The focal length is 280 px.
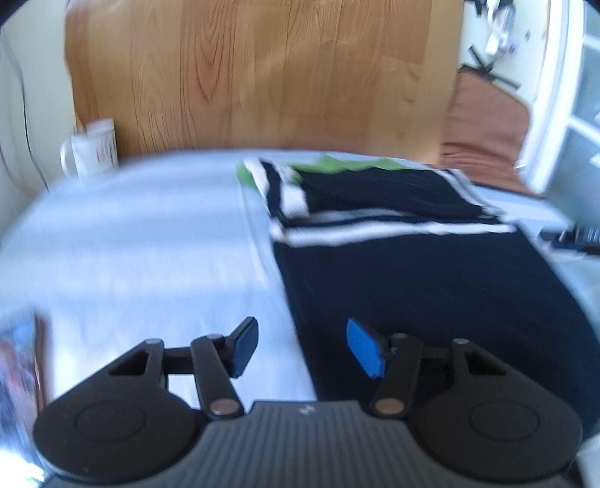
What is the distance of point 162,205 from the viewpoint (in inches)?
11.18

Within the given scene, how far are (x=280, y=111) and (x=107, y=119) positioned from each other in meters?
0.318

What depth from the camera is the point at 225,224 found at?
267 millimetres

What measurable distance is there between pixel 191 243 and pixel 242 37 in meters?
0.358

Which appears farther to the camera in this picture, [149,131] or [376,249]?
[149,131]

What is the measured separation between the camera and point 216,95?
400mm

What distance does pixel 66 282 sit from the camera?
177 mm

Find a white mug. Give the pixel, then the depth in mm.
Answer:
(93, 148), 318 mm

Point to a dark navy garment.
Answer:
[431,285]

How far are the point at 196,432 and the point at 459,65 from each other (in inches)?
27.68

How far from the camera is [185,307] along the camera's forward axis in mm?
184

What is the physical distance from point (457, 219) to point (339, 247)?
0.624ft

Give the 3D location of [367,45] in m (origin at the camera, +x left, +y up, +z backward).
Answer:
(-0.110, 0.380, -0.396)

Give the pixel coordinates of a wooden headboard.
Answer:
(262, 75)

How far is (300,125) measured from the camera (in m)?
0.480

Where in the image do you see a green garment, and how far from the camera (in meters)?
(337, 165), 0.433 meters

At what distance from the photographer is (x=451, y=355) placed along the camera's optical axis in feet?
0.263

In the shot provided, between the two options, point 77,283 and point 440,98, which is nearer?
point 77,283

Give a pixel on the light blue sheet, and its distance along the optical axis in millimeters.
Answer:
[149,244], 230 millimeters

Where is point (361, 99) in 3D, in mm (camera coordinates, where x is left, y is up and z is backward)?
(-105, 297, -469)

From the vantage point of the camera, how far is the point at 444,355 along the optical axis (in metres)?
0.085
